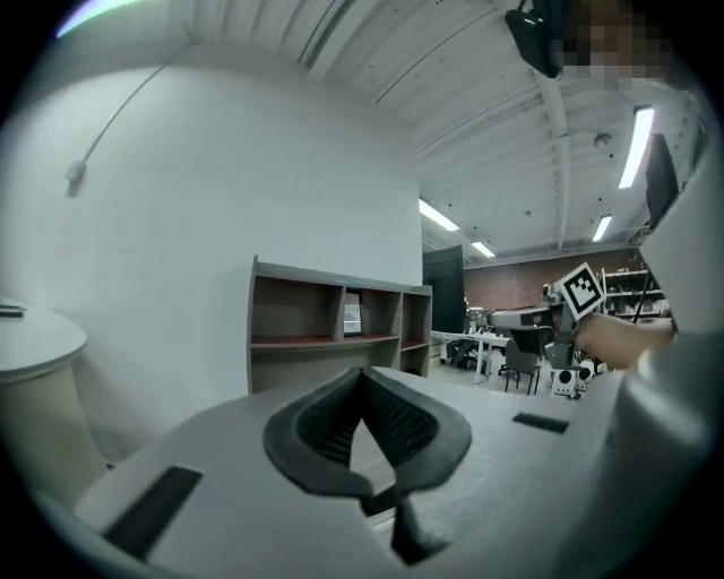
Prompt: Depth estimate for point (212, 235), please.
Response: ~50.7 cm

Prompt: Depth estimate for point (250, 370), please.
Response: ~43.9 cm

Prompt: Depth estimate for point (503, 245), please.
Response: ~411.7 cm

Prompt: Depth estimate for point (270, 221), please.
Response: ~63.5 cm

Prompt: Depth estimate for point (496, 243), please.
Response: ~408.9 cm

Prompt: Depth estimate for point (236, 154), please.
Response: ~54.6 cm

